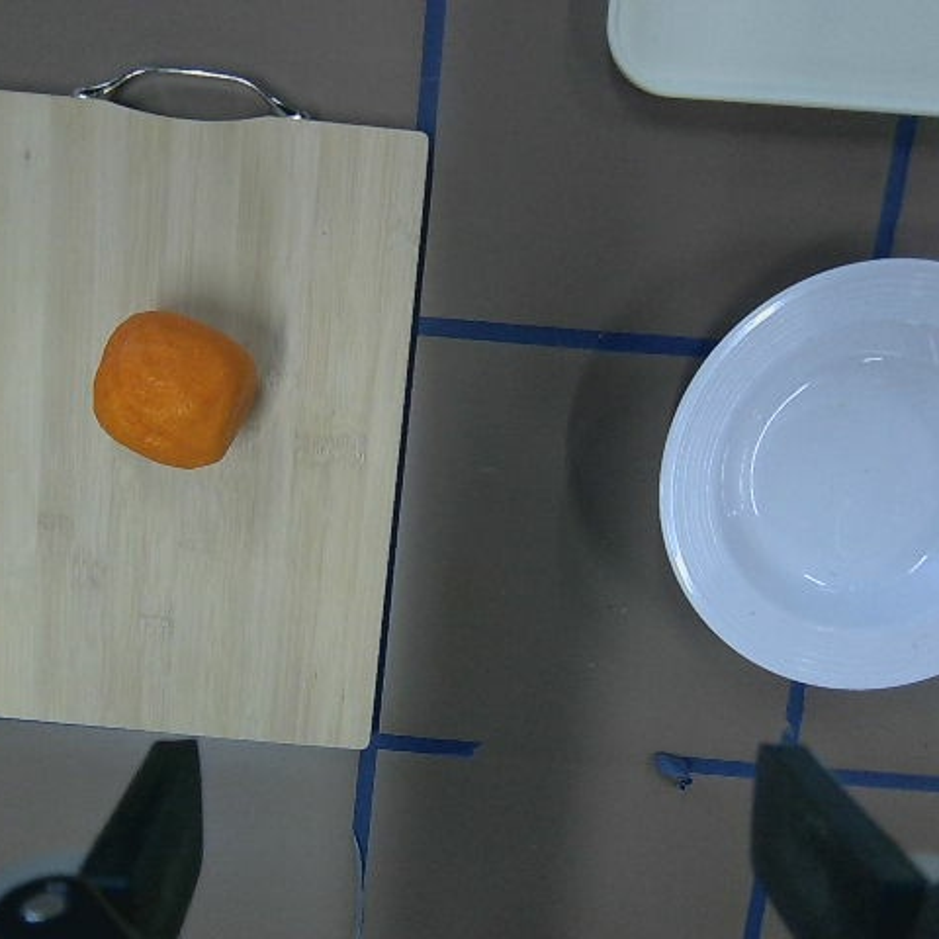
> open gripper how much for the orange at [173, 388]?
The orange at [173, 388]: about 7.2 cm.
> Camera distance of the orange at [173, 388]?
About 41.1 cm from the camera.
